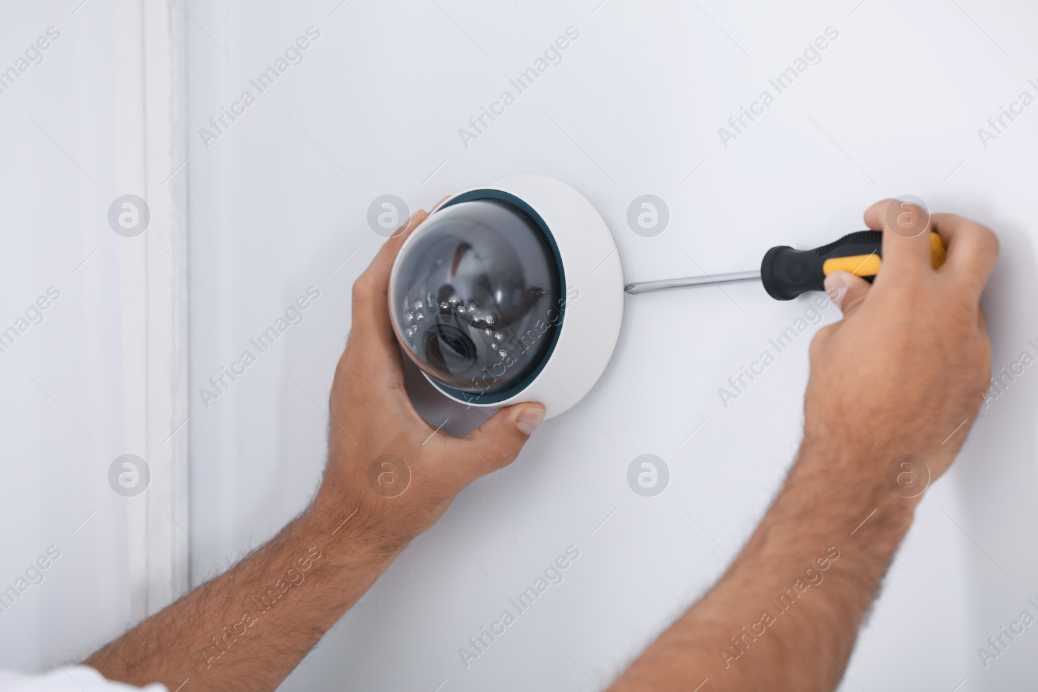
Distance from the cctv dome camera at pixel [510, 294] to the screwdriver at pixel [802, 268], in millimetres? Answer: My estimate is 176 mm.
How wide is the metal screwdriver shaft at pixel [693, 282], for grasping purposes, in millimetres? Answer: Something like 5 mm.
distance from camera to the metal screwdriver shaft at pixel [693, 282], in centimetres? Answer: Around 57.2 cm.
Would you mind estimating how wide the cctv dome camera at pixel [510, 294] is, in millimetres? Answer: About 156 mm across.
